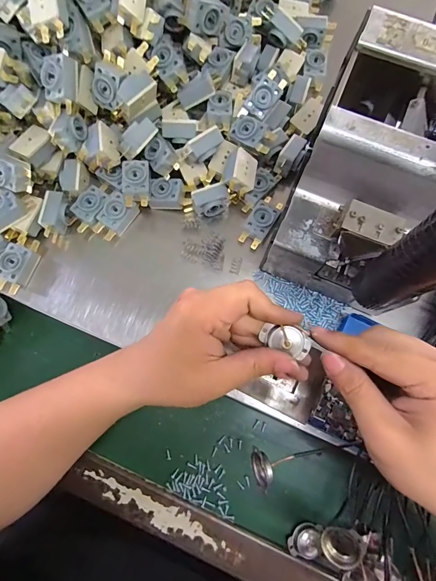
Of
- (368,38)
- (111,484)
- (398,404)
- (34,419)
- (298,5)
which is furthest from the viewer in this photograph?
(298,5)

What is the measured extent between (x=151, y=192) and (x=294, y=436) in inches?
11.17

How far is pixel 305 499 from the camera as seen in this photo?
1.037 feet

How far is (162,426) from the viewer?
1.080ft

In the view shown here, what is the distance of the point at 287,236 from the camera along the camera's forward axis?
27.0 cm

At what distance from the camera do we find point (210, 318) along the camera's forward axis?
0.690 ft

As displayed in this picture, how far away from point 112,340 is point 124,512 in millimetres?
159

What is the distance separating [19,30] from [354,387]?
0.428 m

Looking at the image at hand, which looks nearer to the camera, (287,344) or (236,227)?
(287,344)

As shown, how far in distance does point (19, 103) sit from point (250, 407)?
0.367 metres

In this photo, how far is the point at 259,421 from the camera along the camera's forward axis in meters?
0.330

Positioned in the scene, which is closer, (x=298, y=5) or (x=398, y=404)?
(x=398, y=404)

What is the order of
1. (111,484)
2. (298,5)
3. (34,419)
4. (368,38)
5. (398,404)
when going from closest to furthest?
1. (398,404)
2. (368,38)
3. (34,419)
4. (111,484)
5. (298,5)

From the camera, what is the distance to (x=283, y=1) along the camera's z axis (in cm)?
40.6

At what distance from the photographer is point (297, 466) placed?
1.048ft

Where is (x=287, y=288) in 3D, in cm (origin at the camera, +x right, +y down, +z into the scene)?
(7.0, -0.2, 33.9)

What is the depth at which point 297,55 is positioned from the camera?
0.389m

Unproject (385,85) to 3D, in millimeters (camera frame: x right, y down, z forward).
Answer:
(141, -174, 282)

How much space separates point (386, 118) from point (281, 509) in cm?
36.7

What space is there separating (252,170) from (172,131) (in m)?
0.094

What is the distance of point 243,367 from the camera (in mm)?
222

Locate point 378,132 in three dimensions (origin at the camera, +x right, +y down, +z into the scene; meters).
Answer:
(0.106, -0.104, 0.220)

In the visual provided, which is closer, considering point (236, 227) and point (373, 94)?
point (373, 94)
